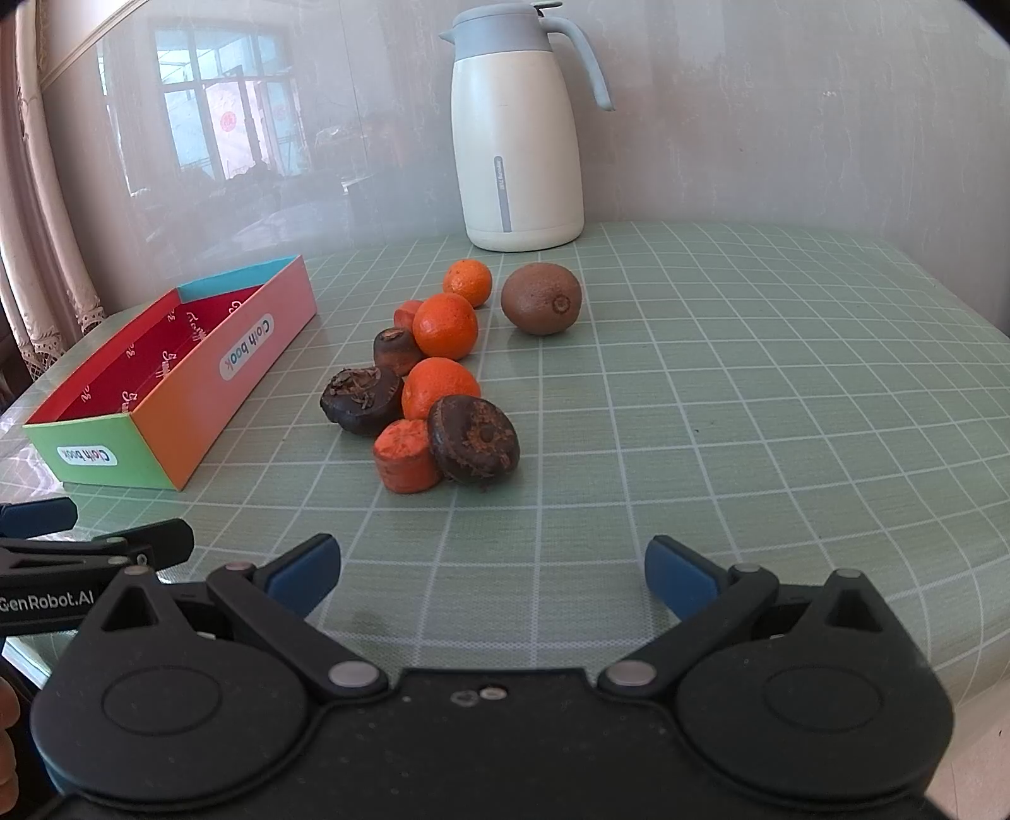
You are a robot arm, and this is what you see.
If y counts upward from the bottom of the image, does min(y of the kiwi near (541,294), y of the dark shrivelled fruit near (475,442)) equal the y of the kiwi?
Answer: No.
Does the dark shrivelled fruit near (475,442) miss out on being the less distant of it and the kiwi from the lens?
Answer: No.
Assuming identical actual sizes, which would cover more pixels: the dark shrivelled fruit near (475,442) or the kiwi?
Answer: The dark shrivelled fruit.
